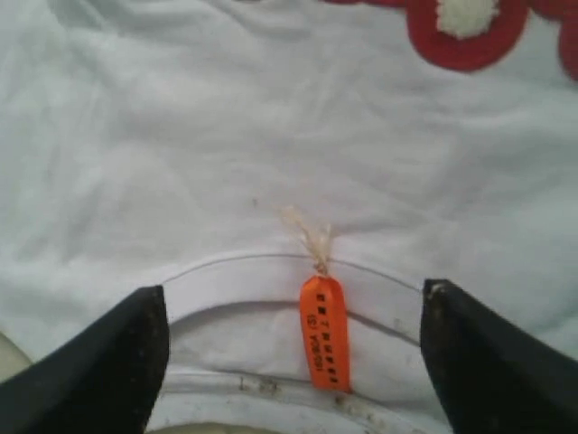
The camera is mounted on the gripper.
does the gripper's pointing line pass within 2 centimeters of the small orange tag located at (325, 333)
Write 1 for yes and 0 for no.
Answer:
0
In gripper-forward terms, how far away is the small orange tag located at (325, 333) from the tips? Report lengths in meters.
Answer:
0.039 meters forward.
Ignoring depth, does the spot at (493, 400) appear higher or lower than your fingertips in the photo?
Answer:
The spot at (493, 400) is lower in the photo.
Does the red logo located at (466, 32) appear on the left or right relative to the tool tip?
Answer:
Right, I think.
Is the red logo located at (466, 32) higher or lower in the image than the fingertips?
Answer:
In the image, the red logo located at (466, 32) appears higher than the fingertips.
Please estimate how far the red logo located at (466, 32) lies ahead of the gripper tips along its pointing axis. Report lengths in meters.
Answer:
Close to 0.067 meters.
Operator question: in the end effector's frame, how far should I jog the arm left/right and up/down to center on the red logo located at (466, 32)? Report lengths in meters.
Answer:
It's 0.061 meters right and 0.071 meters up.
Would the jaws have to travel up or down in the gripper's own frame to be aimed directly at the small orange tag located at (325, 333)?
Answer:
The gripper should go down.
